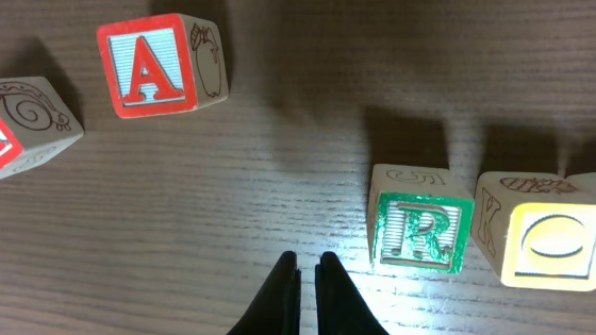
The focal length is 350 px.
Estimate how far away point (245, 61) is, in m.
0.135
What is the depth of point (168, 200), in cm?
15.5
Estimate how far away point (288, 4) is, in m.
0.128
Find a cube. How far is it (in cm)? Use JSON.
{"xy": [542, 221], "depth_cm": 10.6}
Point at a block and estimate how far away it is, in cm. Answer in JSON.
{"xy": [161, 51], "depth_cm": 10.7}
